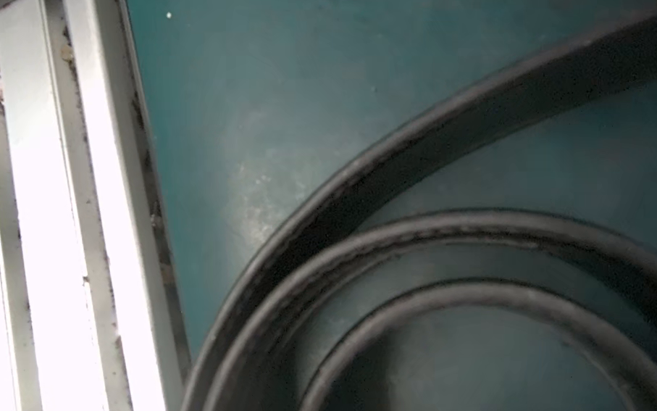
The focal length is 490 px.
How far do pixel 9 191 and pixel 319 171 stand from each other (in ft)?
0.339

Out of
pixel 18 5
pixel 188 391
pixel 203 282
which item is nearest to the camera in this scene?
pixel 188 391

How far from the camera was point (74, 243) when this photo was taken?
14.0 cm

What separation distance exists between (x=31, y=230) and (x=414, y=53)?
0.123 metres

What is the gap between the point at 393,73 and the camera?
0.128m

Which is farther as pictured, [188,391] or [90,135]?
[90,135]

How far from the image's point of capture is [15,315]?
0.139m

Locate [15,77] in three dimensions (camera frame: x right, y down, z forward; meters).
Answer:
(-0.105, -0.040, 0.154)

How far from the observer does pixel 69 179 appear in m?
0.143

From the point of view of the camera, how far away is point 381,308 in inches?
4.29

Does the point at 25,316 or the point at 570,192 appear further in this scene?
the point at 25,316

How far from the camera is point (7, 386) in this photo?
13.4cm

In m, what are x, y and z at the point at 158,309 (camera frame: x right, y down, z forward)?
(-0.049, 0.028, 0.133)

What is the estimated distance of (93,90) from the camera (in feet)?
0.481

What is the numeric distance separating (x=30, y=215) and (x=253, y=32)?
0.087 metres

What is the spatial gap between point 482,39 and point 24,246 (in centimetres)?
14.2

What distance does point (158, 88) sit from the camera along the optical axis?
145 millimetres

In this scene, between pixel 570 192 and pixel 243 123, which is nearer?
pixel 570 192

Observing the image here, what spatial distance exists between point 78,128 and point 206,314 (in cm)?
7.1

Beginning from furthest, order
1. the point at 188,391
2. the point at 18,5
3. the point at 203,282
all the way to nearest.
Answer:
the point at 18,5 > the point at 203,282 > the point at 188,391

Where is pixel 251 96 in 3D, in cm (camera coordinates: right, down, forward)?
(-2.2, -2.8, 13.7)

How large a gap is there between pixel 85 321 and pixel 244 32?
91 millimetres

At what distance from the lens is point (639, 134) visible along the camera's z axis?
0.113m
